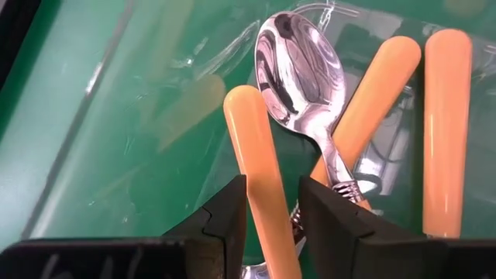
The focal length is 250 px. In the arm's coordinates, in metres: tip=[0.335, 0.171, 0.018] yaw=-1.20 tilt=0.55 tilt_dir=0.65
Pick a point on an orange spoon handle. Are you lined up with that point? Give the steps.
Orange spoon handle: at (256, 155)
Spot straight below the gripper: (274, 185)
Gap right in the image ≈ -0.008 m
Gap up in the image ≈ 0.014 m
Image right, in the arm's axes = (cos(yaw), sin(yaw)) = (cos(-1.20), sin(-1.20)) = (0.362, -0.932)
Image up, in the arm's axes = (-sin(yaw), cos(yaw)) = (0.932, 0.362)
Move = gap right × image right + gap up × image up = -0.008 × (0.362, -0.932) + 0.014 × (0.932, 0.362) = (0.010, 0.013) m
Goal = tip + move = (0.335, 0.171) + (0.010, 0.013) = (0.345, 0.184) m
Length of the move = √(0.010² + 0.013²) = 0.016 m
Lined up (within 0.02 m)? 0.016 < 0.02, so yes
